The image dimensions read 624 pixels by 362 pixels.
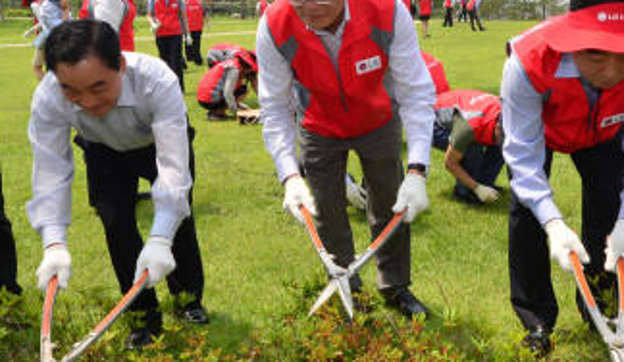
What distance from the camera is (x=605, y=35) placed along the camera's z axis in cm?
208

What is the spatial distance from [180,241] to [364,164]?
995 mm

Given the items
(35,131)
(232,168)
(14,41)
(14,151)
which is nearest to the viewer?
(35,131)

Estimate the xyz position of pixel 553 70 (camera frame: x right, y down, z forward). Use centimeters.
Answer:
(93, -43, 237)

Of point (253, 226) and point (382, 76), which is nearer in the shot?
point (382, 76)

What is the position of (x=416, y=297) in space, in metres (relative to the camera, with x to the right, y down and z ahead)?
(0.59, 0.64, 3.64)

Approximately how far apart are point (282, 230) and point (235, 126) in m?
3.70

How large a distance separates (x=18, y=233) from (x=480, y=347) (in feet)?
12.6

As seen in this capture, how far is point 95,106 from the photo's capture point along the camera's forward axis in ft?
8.27

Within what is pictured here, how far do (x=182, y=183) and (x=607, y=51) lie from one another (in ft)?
5.64

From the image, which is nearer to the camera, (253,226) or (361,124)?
(361,124)

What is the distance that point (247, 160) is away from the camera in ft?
21.7

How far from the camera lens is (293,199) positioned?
278 cm

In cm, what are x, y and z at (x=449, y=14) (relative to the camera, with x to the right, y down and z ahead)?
(554, -668, 2474)

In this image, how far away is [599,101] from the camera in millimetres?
2424

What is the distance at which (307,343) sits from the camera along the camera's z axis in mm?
2242

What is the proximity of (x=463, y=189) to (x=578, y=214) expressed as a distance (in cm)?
88

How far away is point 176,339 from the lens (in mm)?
2654

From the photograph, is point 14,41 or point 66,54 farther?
point 14,41

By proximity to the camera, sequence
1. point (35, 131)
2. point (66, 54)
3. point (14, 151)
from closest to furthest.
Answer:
point (66, 54), point (35, 131), point (14, 151)

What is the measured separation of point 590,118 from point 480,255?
1779mm

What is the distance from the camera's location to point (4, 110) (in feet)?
32.4

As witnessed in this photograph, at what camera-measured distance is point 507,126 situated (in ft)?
8.31
